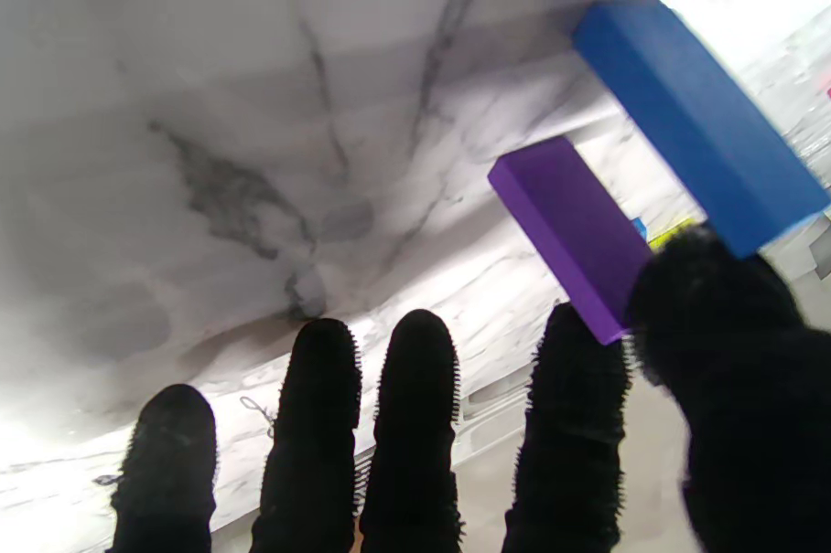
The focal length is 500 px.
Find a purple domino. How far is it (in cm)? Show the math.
Location: (570, 232)
Edges: (543, 259), (618, 207)
Size in the image = sqrt((618 - 543)^2 + (259 - 207)^2) = 91 px
True size: about 1.9 cm
Distance = focal length * true size / size in the image = 500 * 1.9 / 91 = 10.4 cm
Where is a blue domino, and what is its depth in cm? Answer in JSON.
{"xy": [697, 122], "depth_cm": 7.0}
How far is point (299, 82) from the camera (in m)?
0.060
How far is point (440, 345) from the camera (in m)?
0.108
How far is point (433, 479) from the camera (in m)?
0.104
